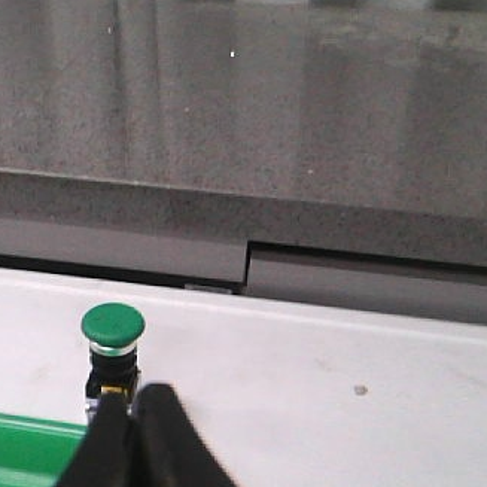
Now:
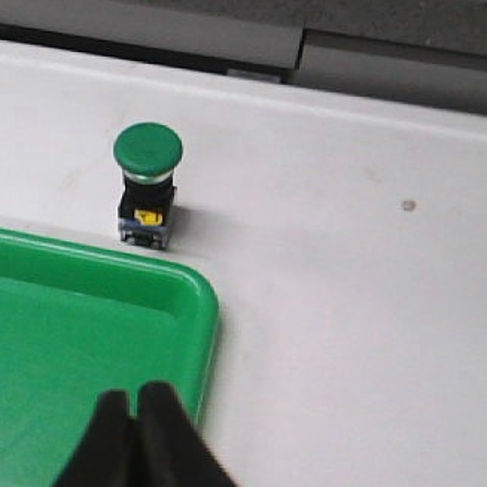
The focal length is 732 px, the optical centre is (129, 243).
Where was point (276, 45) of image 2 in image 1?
[225, 259]
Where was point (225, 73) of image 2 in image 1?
[183, 287]
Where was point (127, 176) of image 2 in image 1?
[93, 350]
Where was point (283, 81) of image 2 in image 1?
[235, 292]
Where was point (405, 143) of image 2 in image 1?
[351, 340]
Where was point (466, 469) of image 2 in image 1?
out of view
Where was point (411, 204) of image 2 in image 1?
[363, 389]
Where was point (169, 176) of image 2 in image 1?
[133, 349]
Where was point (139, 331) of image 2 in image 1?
out of view
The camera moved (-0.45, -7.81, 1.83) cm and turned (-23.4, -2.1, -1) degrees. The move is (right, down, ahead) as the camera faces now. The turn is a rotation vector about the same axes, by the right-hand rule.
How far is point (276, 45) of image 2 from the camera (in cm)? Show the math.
In image 1: (225, 259)
Lens distortion: small
Corrected for the turn = (225, 259) rotated by (23.4, 2.1, 1) degrees = (264, -54)
Parallax in y = -54 - 45 = -99 px
Pixels from centre = -54 - 243 = -297 px
Depth = (focal length * move down - pixels from centre * move ahead) / parallax = (732 * (-7.81) - (-297) * 1.83) / (-99) = (-5716.92 - (-543.51)) / (-99) = -5173.41 / (-99) = 52.3 cm
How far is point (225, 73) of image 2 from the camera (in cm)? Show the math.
In image 1: (183, 287)
Lens distortion: small
Corrected for the turn = (183, 287) rotated by (23.4, 2.1, 1) degrees = (217, -22)
Parallax in y = -22 - 73 = -95 px
Pixels from centre = -22 - 243 = -265 px
Depth = (focal length * move down - pixels from centre * move ahead) / parallax = (732 * (-7.81) - (-265) * 1.83) / (-95) = (-5716.92 - (-484.95)) / (-95) = -5231.97 / (-95) = 55.1 cm
